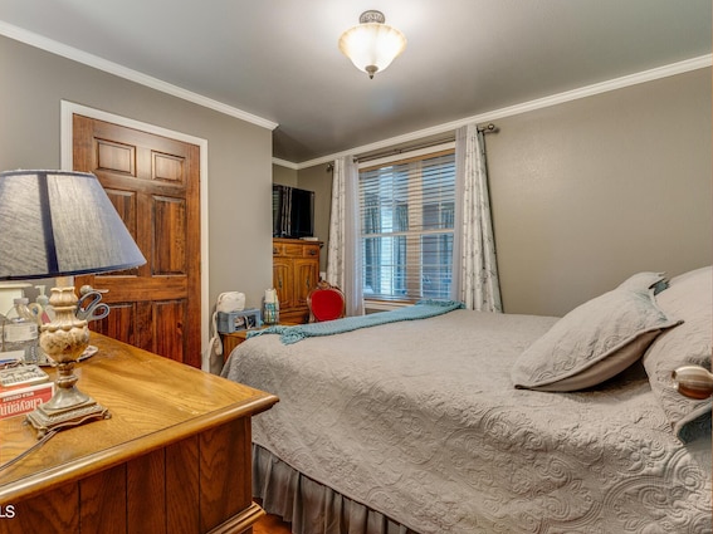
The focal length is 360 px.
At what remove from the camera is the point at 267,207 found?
11.3 ft

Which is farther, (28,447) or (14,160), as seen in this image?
(14,160)

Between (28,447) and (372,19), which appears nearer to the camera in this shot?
(28,447)

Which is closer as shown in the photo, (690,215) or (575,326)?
(575,326)

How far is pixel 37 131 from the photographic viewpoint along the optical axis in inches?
83.7

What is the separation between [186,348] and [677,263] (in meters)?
3.70

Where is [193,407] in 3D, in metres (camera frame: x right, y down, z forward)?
(-0.36, 0.31, 0.78)

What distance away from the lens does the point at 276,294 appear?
11.2 feet

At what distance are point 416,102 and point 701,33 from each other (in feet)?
5.84

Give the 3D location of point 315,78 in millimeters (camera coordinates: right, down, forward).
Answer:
(-309, -1394, 2623)

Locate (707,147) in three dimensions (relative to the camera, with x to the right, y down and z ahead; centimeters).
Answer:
(233, -80, 240)

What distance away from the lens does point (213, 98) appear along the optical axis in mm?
2926

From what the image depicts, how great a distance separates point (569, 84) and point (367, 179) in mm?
2092

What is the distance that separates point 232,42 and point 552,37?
1965mm

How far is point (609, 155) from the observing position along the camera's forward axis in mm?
2745

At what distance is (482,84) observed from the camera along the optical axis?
109 inches

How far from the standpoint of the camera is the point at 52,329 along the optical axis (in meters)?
0.68

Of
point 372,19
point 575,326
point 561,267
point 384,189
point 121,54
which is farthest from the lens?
point 384,189

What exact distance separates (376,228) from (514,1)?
8.25ft

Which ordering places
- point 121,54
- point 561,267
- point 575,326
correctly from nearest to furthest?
point 575,326 → point 121,54 → point 561,267

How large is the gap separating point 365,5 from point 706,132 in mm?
2398

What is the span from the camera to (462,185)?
3.36 m

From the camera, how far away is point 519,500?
945mm
